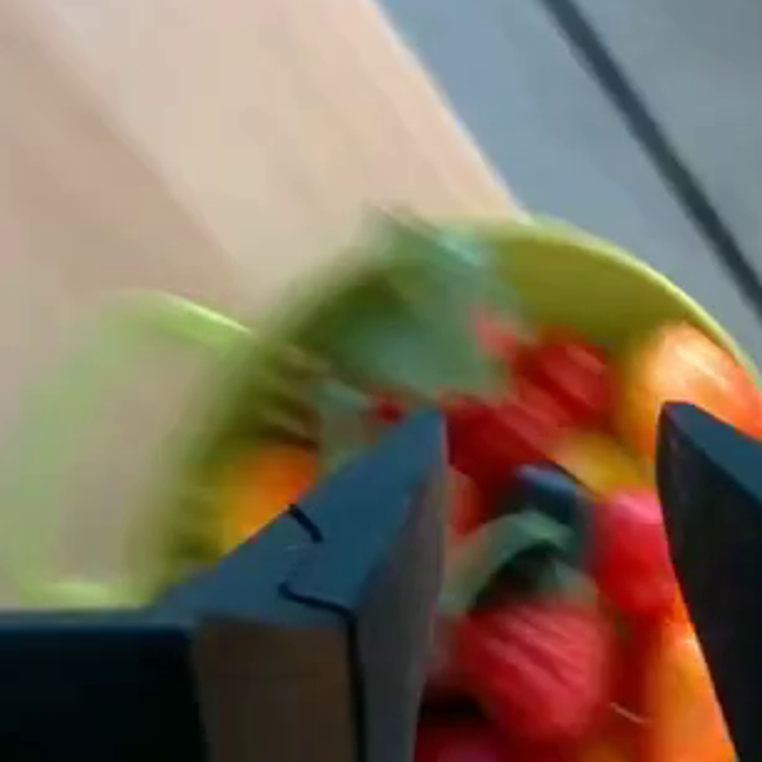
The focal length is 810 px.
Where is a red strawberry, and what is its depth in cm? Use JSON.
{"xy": [532, 646], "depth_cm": 14.3}
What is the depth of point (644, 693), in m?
0.157
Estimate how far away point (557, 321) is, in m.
0.185
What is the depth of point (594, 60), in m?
1.697
